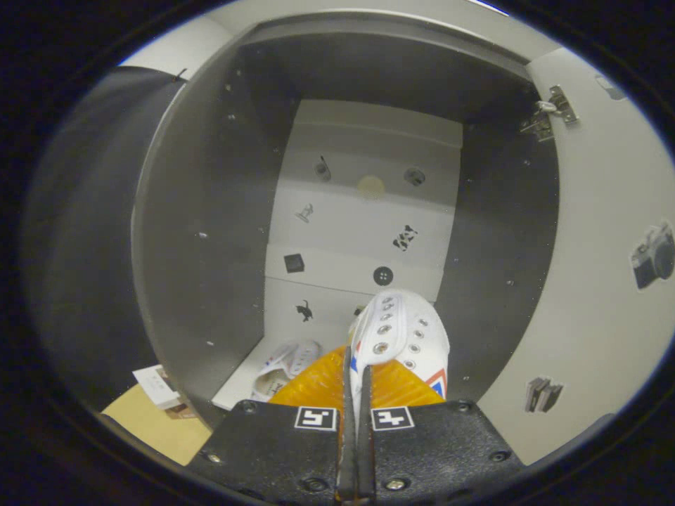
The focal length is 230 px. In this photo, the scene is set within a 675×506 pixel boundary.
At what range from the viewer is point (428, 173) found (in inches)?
15.54

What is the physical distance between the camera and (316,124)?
0.40 metres

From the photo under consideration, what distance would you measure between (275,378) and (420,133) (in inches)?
22.10

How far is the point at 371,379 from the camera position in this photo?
101 mm

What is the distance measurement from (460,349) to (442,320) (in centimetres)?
9.5

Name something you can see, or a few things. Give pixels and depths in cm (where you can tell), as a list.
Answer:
- white shoe [403, 338]
- open shoe cabinet [361, 211]: 41.3 cm
- cabinet door [606, 268]
- small white box [157, 386]

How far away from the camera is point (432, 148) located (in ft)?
1.27

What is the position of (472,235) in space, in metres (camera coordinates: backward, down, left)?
(-0.323, -0.035, -0.215)

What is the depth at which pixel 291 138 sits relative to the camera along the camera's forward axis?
40.1 cm

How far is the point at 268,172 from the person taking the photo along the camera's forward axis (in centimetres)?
34.9

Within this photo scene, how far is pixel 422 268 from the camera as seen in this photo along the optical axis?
0.42 m

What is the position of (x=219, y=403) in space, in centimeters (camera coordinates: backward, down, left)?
(-23.6, 25.0, 18.3)

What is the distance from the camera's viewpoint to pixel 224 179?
23.8 cm

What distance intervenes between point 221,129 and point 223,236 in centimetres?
14.9

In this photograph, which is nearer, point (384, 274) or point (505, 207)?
point (505, 207)

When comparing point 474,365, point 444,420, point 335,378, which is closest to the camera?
point 444,420

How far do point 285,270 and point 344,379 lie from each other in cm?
34.8
